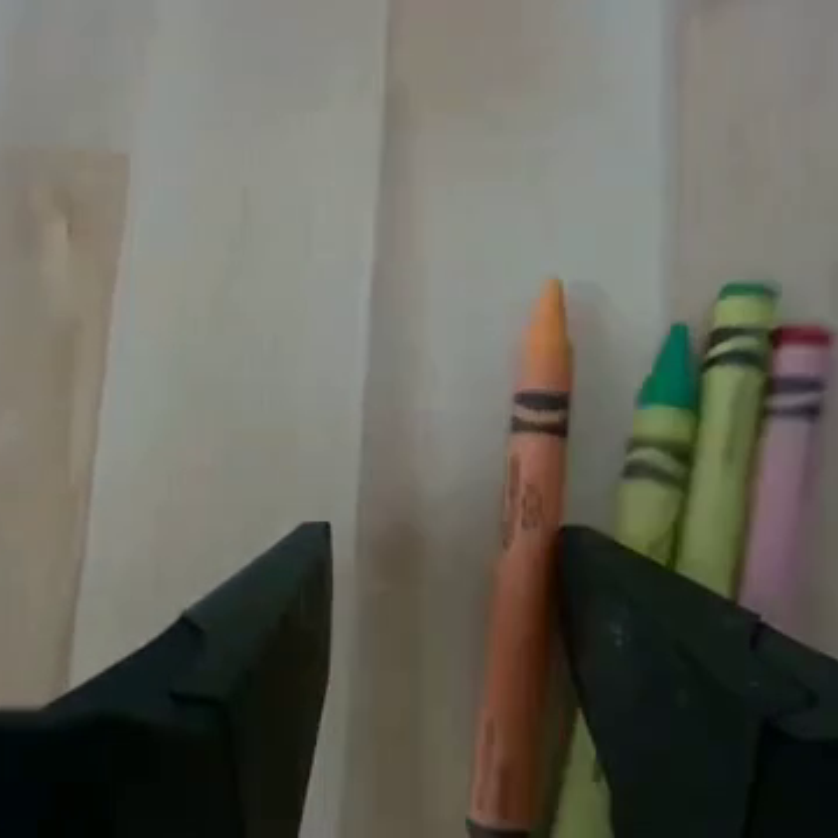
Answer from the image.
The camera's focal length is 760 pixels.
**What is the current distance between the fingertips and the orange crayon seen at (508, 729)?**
2.5 cm

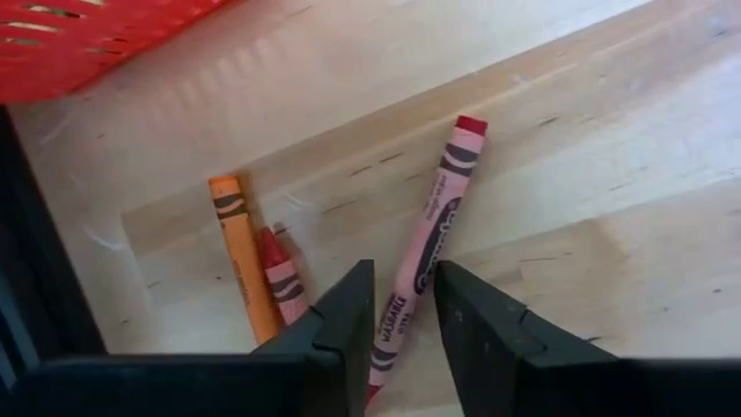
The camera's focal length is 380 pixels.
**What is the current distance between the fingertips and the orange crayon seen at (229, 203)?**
5.9 cm

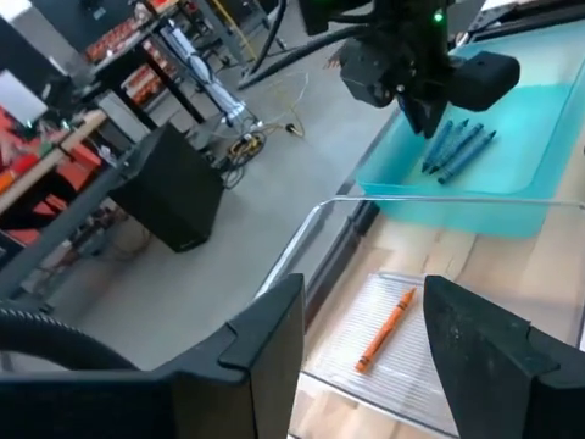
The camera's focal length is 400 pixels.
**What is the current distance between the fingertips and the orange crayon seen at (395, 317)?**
27.1 cm

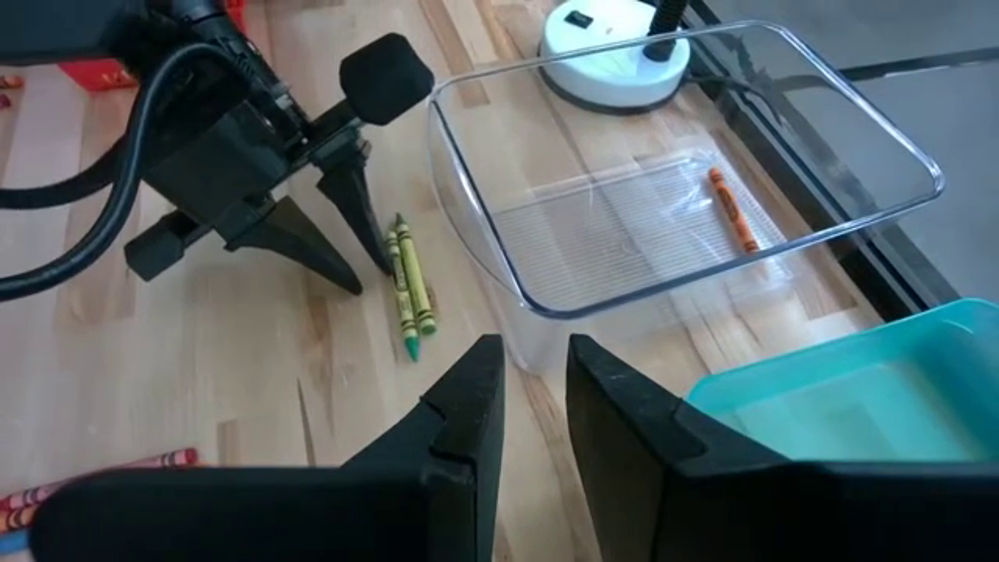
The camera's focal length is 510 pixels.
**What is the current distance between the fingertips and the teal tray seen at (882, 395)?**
28.8 cm

